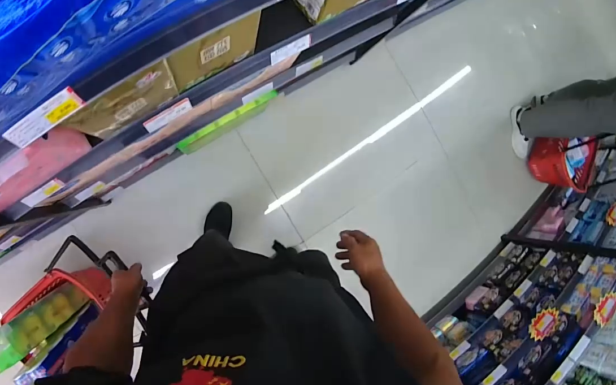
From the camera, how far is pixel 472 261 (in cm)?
165.9

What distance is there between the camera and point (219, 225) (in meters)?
1.330

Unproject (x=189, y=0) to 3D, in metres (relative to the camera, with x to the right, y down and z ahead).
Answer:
(-0.102, -0.167, 0.260)

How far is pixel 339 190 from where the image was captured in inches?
61.12

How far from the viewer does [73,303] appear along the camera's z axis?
956 mm

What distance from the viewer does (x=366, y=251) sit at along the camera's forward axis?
61.6cm

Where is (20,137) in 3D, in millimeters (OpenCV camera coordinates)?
(-292, -46, 265)

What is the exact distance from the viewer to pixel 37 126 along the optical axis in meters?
0.271

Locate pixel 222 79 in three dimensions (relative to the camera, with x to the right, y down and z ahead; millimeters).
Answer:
(-154, -202, 593)

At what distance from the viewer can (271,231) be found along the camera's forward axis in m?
1.406

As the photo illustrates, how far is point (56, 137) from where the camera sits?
0.383 meters

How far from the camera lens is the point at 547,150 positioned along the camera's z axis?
1556mm
